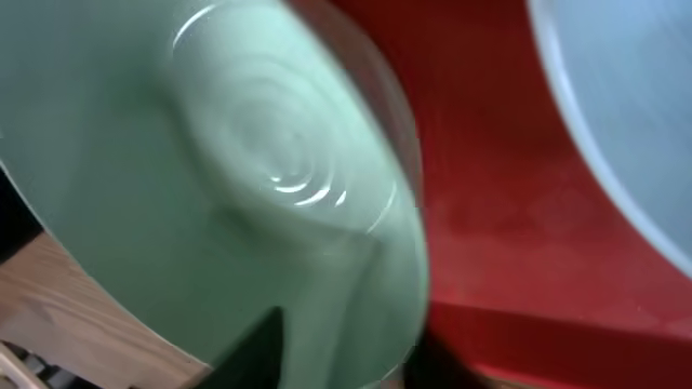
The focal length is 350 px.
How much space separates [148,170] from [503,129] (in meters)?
0.11

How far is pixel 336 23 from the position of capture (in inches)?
3.39

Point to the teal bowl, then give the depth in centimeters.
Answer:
(216, 162), 11.9 centimeters

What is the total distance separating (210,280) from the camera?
4.61 inches

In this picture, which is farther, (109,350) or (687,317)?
(109,350)

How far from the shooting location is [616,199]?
0.08 m

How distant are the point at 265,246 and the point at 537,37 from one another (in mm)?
99

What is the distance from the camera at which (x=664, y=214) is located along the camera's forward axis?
0.08 m

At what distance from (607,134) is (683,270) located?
4.1 cm

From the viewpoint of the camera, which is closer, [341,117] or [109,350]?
[341,117]

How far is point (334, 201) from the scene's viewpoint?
112 millimetres

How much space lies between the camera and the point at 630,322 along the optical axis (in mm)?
97

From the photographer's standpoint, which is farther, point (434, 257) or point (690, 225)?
point (434, 257)

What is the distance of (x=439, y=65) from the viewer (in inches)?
3.31

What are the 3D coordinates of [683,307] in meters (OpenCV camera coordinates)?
(0.087, 0.029, 0.089)

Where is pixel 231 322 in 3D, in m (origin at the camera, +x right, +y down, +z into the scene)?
(-0.035, 0.041, 0.112)

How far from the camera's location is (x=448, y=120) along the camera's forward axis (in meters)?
0.09

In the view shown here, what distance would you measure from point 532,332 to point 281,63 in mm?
112
